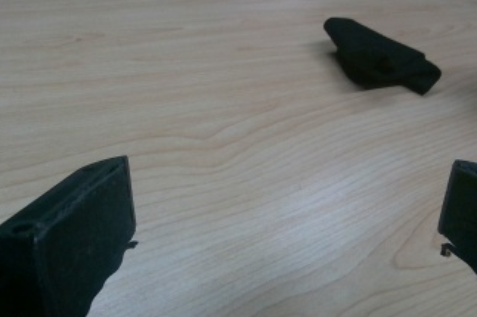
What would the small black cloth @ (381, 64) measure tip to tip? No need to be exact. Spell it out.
nine centimetres

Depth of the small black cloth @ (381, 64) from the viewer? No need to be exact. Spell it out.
twenty-five centimetres

